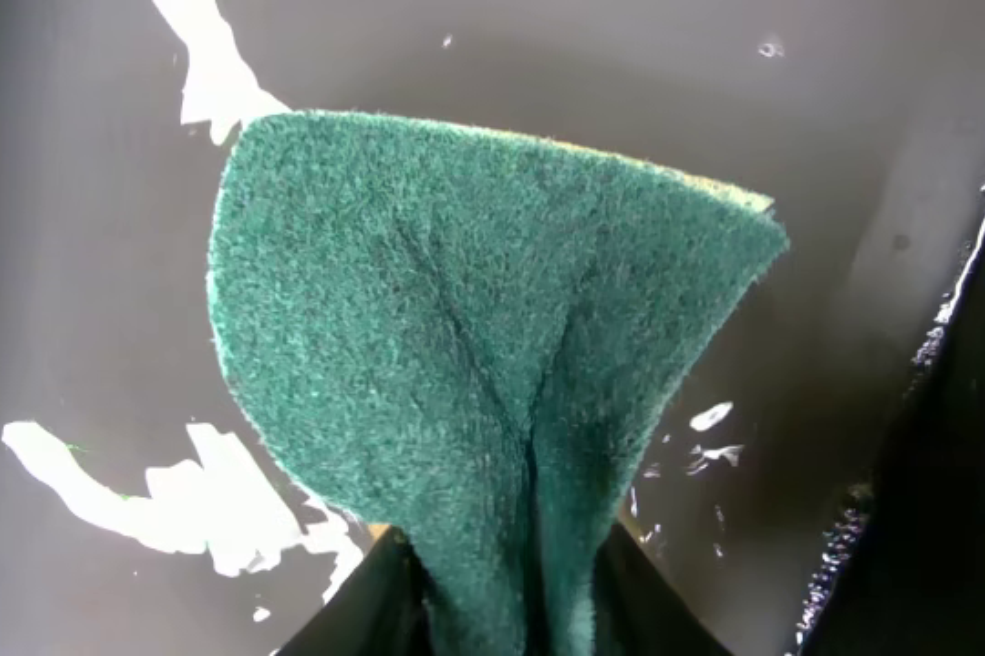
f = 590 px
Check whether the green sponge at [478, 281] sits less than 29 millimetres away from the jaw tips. No.
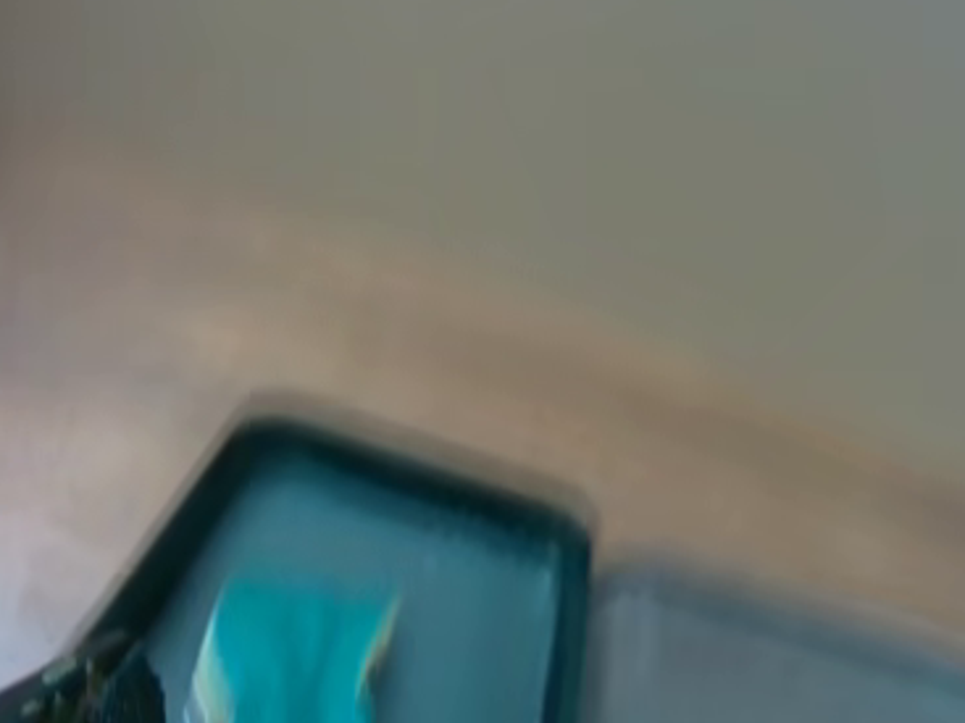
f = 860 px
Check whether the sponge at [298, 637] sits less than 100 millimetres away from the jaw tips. No.
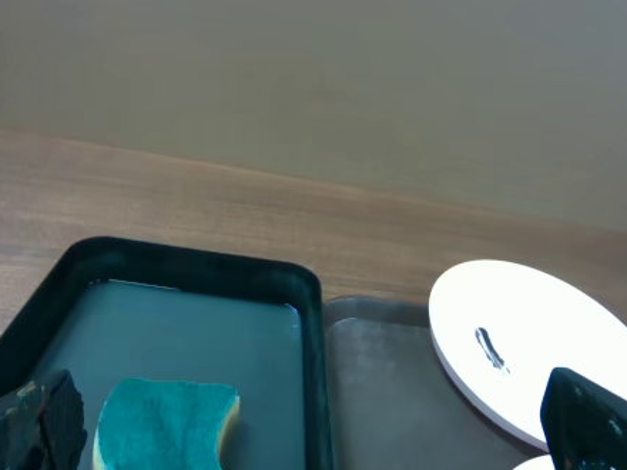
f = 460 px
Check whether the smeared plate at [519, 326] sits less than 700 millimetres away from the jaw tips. Yes.
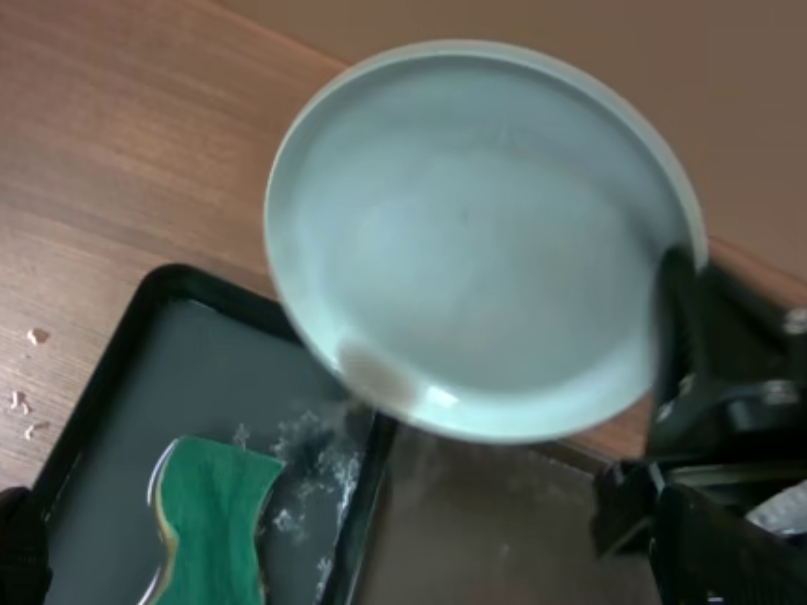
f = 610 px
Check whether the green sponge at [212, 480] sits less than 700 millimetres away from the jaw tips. Yes.
